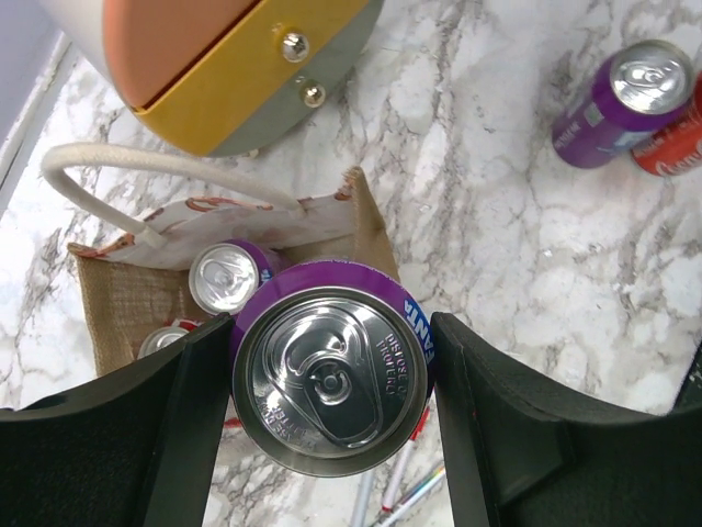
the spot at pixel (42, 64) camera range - 487 mm.
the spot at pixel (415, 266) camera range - 418 mm.
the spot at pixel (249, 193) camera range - 239 mm.
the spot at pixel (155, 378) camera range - 89 mm.
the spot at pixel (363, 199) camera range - 290 mm.
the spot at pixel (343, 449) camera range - 119 mm.
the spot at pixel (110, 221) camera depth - 267 mm.
